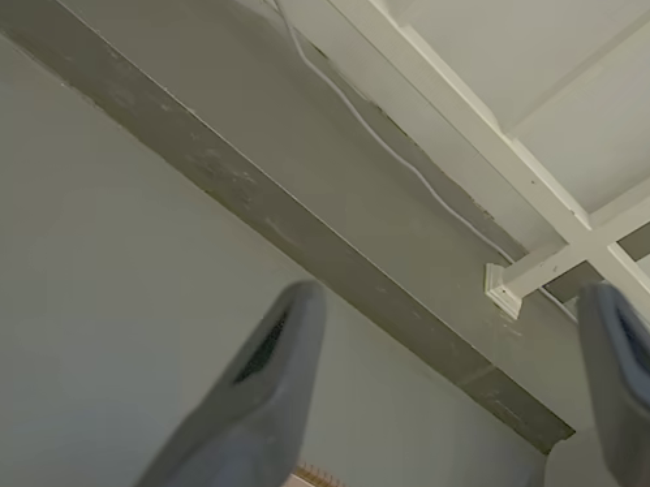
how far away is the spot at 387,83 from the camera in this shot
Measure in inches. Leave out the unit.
40.6
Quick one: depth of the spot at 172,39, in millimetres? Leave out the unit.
779
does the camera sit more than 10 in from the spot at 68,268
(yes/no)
Yes.
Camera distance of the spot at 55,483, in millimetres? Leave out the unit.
511
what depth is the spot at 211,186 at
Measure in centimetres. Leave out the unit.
77.8
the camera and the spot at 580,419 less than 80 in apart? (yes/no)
Yes.
